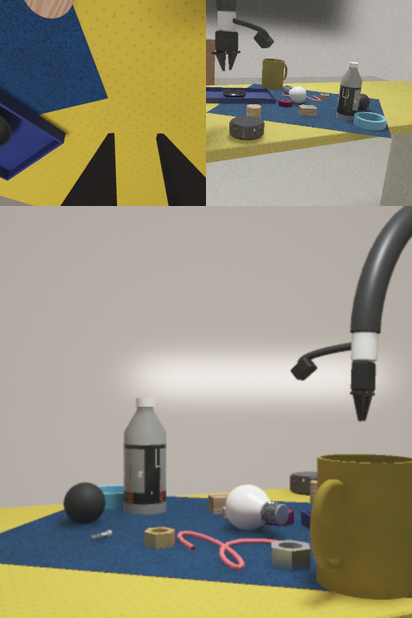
For the log: distance between the surface at (x=55, y=200) and the surface at (x=37, y=14)?
1: 685 millimeters
2: 377 millimeters
Answer: 2
For this photo, is the surface at (x=47, y=9) or the surface at (x=153, y=6) closer to the camera?
1: the surface at (x=153, y=6)
2: the surface at (x=47, y=9)
Answer: 2
Relative to the camera, is the surface at (x=193, y=95) nearer than the surface at (x=75, y=151)?
1: No
2: Yes
Answer: 2
For this image, determine the depth of the surface at (x=2, y=201).
1: 1375 millimeters
2: 3850 millimeters
3: 821 millimeters
4: 2301 millimeters
Answer: 4
How far are the surface at (x=2, y=201) and the surface at (x=75, y=151) from each other?
1: 1110 millimeters
2: 5186 millimeters
3: 2399 millimeters
4: 11211 millimeters
Answer: 3
Camera distance of the surface at (x=55, y=200)?
1: 454 millimeters
2: 1204 millimeters
3: 740 millimeters
Answer: 1
How far off is the surface at (x=37, y=14) from whoever took this picture?
1: 102 millimeters
2: 214 millimeters
3: 49 millimeters
4: 23 millimeters
Answer: 2
